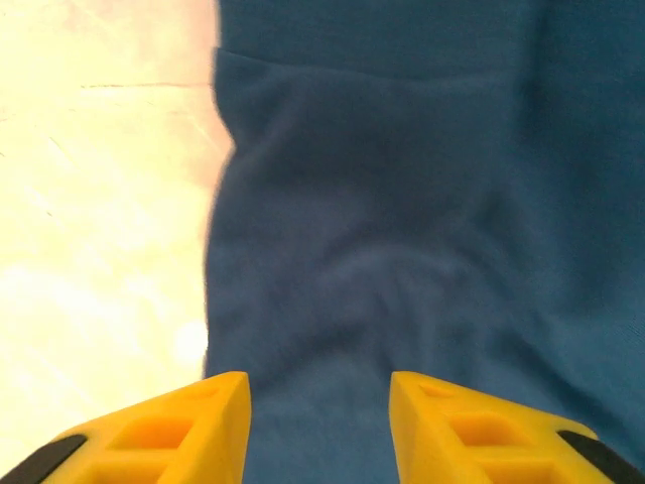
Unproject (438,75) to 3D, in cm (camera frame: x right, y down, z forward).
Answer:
(3.6, -5.0, 11.7)

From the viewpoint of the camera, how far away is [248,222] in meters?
0.136

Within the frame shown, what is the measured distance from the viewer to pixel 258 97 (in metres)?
0.125

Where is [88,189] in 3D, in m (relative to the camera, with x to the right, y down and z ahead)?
(-0.080, -0.019, 0.138)

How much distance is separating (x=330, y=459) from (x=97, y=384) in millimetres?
100

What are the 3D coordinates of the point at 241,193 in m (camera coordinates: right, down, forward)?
(-0.025, -0.017, 0.134)

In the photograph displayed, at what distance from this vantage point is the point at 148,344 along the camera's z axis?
0.153 m

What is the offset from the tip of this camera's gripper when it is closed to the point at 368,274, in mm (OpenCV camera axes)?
(17, -25, 40)

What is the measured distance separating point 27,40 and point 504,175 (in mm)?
157

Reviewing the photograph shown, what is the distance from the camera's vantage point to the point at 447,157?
11.7 centimetres

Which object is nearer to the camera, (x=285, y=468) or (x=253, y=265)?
(x=253, y=265)

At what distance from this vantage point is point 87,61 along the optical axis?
127 millimetres

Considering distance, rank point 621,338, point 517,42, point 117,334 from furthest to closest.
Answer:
point 117,334, point 621,338, point 517,42

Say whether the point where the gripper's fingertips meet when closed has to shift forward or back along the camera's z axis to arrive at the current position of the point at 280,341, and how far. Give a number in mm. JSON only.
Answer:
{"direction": "forward", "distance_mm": 51}

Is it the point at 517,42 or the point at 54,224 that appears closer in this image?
the point at 517,42

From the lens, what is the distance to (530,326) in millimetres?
131

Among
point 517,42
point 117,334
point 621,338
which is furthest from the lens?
point 117,334

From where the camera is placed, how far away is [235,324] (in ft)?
0.477

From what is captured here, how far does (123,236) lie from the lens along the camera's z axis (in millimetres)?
142

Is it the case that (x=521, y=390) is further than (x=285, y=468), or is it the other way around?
(x=285, y=468)

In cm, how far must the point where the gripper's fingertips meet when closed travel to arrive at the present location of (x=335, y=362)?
5.3

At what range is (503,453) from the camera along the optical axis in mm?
58

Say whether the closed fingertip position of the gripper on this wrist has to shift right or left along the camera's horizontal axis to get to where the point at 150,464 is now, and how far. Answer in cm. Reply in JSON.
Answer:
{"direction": "left", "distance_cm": 2.5}

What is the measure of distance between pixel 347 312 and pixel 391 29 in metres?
0.090

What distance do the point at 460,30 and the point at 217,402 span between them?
11.6cm

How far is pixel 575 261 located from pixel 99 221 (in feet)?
0.537

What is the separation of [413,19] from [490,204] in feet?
0.194
